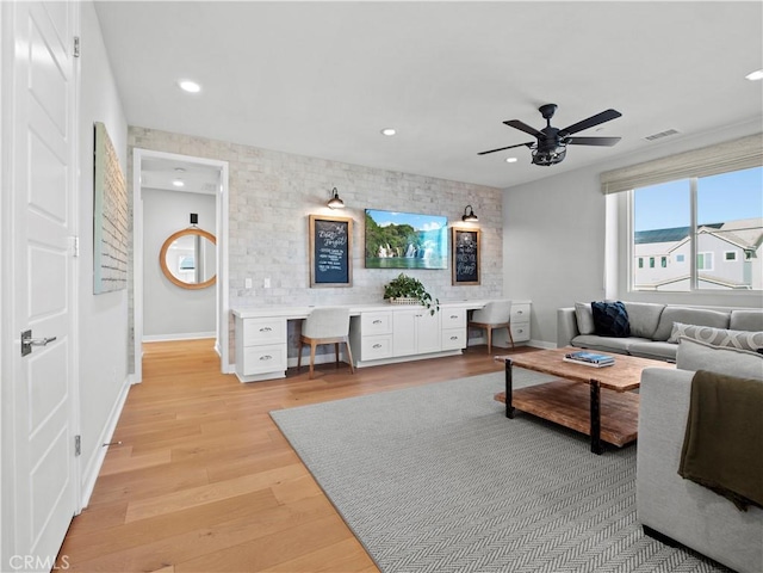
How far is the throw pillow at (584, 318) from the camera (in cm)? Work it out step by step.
Endpoints: (582, 302), (587, 334)
True size ~ 39.3 cm
Size in the image = sqrt((587 - 582)**2 + (334 - 302)**2) = 32 px
Focal length ~ 380 px
Depth = focal length * true size / size in the image = 380 * 39.3 / 32 = 466.7 cm
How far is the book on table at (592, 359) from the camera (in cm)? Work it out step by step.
Endpoints: (564, 354), (614, 363)
True size ~ 37.2 cm
Size in the image = sqrt((614 - 564)**2 + (363 - 354)**2) = 51 px
Depth = focal length * true size / size in the image = 380 * 37.2 / 51 = 277.2 cm
